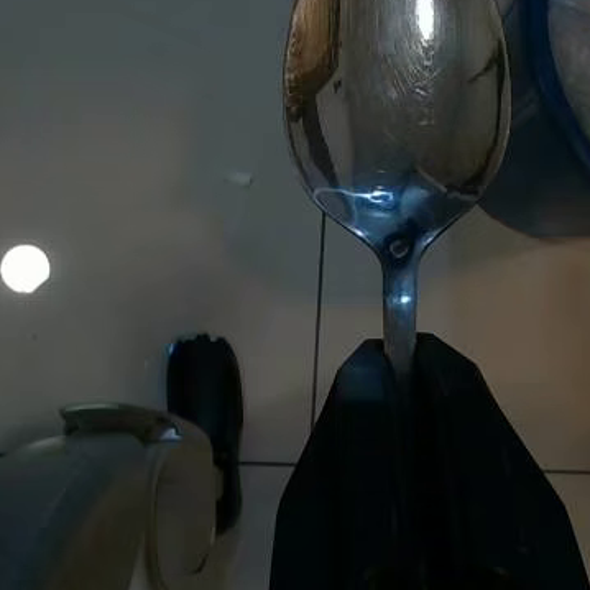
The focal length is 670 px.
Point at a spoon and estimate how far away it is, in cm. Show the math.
Pixel: (398, 78)
Opposite edges: (286, 135), (507, 135)
Span in the image = 507 − 286 = 221 px
Actual span ≈ 4.0 cm
Depth = focal length × actual span ÷ span in the image = 670 × 4.0 ÷ 221 = 12.1 cm
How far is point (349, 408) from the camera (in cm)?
8.2
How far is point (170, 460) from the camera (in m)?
0.32
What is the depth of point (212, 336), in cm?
62.3
